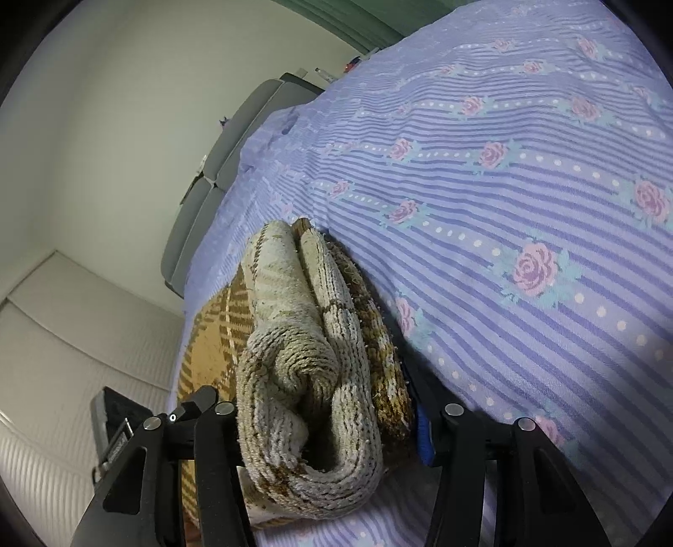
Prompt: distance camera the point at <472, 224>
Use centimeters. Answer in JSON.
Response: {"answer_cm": 9.2}

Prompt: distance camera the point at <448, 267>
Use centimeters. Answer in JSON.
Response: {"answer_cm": 9.6}

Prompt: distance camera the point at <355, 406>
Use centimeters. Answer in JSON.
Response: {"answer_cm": 7.9}

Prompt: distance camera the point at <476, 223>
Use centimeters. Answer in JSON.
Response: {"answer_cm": 9.0}

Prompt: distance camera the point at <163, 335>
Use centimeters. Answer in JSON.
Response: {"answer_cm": 190.5}

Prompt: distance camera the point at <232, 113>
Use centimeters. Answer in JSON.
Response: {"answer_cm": 150.2}

